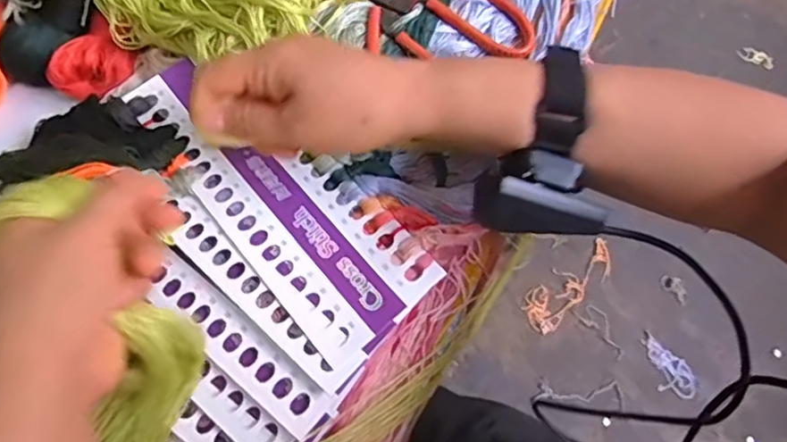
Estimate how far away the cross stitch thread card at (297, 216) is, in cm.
39.1
